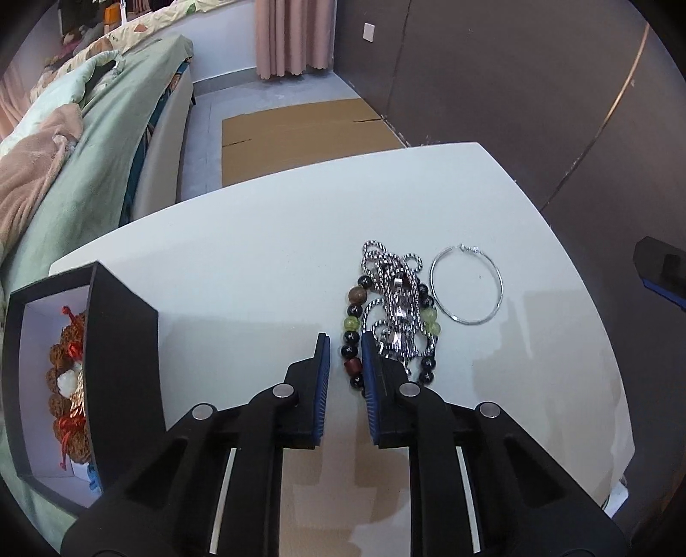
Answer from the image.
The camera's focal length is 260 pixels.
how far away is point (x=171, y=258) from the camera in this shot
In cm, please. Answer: 14.5
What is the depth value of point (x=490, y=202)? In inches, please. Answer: 7.2
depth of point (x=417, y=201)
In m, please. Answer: 0.178
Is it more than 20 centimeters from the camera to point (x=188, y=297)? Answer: No.
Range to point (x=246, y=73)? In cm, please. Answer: 112.5
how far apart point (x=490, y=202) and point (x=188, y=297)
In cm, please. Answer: 22.7
